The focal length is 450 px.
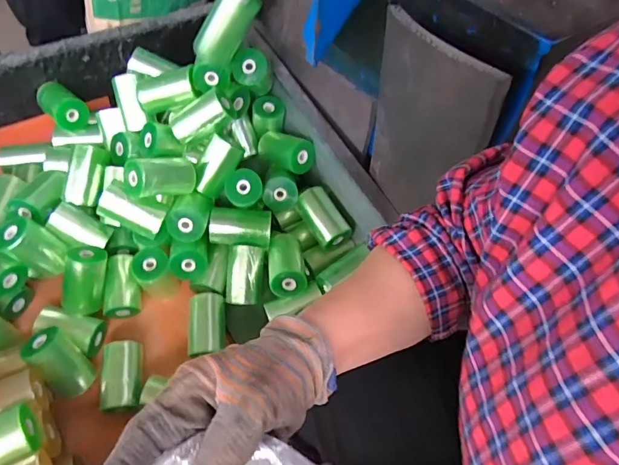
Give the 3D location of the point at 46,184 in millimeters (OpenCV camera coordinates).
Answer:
(-493, -90, 800)

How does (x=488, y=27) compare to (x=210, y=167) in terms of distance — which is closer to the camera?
(x=488, y=27)

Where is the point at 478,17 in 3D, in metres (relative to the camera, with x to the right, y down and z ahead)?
(0.198, -0.253, 0.541)

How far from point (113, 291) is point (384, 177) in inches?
20.91

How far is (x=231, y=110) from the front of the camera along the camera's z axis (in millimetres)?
787

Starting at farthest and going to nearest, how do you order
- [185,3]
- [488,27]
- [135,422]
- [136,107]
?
1. [185,3]
2. [136,107]
3. [488,27]
4. [135,422]

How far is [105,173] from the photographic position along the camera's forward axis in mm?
773

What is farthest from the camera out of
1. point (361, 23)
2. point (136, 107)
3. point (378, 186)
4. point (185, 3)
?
point (185, 3)

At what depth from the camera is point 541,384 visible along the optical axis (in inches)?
8.49

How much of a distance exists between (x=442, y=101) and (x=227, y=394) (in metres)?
0.427

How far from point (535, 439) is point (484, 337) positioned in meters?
0.065

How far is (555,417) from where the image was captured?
205 mm

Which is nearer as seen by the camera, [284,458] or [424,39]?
[284,458]

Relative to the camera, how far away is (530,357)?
0.755 feet

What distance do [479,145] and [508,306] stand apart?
31.1 cm

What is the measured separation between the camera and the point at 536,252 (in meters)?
0.240

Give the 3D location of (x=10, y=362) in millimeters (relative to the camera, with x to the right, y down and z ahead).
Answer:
(-502, 218, 711)

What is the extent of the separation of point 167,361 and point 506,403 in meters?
0.695

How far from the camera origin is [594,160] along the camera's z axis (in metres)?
0.217

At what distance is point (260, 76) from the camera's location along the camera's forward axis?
0.832 meters

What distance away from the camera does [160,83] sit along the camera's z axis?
2.654 ft

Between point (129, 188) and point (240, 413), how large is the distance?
0.604 meters

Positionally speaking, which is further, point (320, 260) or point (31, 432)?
point (320, 260)
